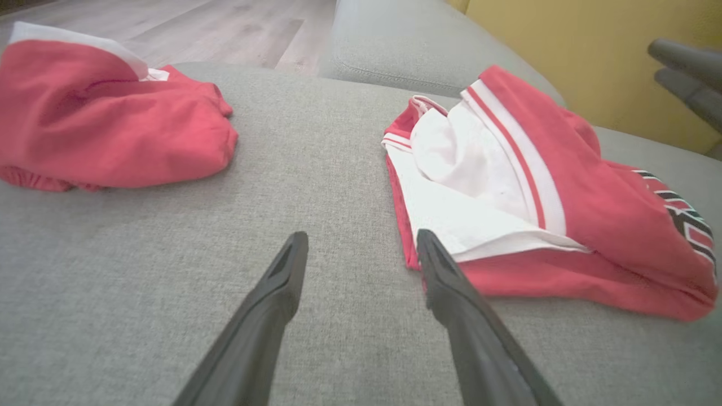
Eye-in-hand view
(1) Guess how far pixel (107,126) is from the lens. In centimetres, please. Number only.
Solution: 15.2
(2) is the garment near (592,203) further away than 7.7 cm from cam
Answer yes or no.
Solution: Yes
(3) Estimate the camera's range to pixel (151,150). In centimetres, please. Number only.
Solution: 15.7
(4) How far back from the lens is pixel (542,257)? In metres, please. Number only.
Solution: 0.167
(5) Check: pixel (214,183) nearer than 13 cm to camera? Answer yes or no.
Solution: No
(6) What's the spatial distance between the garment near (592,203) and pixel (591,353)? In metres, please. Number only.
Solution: 0.087
